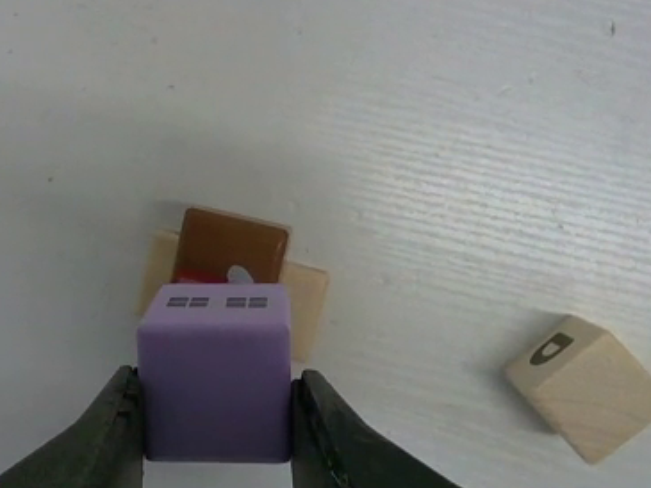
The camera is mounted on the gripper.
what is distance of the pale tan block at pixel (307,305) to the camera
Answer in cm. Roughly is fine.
It's 22 centimetres away.
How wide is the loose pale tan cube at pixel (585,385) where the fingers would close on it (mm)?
36 millimetres or so.
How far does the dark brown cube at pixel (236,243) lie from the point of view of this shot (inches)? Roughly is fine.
About 8 inches from the camera.
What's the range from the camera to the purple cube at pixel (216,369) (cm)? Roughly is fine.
I'd say 14 centimetres.
